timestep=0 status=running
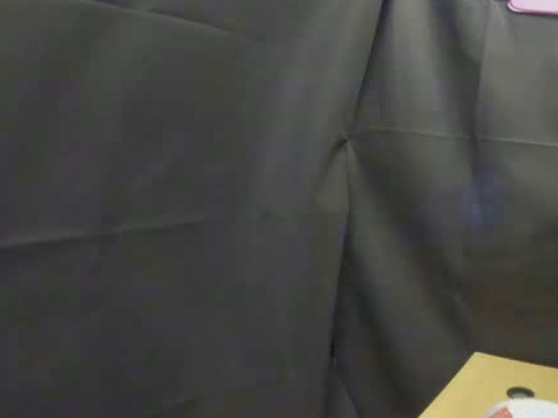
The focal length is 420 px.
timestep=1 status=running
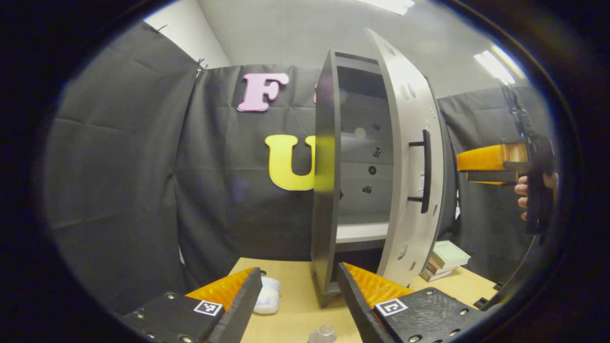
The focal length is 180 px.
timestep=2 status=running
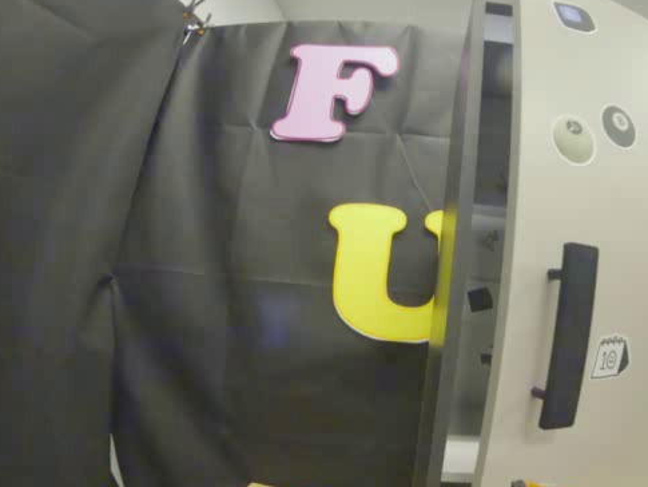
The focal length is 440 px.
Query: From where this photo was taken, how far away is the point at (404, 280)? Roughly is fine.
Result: 91 cm.
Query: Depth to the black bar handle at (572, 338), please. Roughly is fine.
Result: About 29 cm.
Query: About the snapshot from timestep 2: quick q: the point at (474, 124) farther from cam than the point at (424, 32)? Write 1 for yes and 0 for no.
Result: 0
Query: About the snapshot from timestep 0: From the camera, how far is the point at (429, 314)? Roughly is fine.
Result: 95 cm or so.
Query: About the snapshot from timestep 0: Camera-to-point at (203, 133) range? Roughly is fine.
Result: Estimated at 80 cm.
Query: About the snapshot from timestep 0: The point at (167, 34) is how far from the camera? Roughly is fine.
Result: Around 72 cm.
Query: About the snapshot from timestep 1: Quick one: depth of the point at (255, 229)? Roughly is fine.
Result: Close to 87 cm.
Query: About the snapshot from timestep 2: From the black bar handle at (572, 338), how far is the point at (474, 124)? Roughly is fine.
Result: Best guess: 29 cm.
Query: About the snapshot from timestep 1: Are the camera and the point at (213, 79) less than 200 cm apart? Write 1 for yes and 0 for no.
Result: 1
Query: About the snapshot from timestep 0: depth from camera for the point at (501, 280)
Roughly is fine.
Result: Approximately 84 cm.
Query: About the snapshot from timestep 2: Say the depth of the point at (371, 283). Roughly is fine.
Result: Close to 92 cm.
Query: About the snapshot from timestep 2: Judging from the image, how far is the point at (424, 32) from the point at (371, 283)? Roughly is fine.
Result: I get 85 cm.
